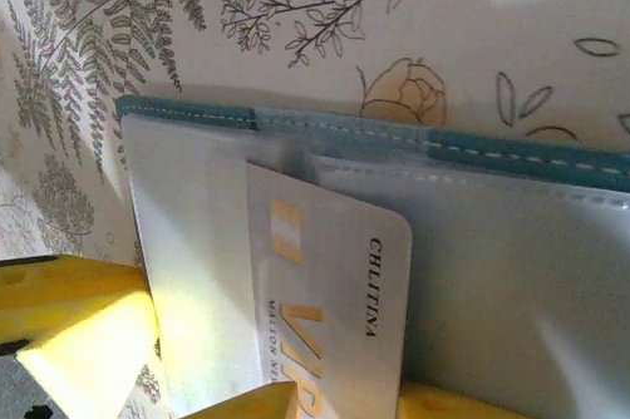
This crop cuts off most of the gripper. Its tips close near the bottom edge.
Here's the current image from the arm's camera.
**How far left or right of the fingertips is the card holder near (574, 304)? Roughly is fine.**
My estimate is 3 cm right.

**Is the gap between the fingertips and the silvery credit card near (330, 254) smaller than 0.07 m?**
yep

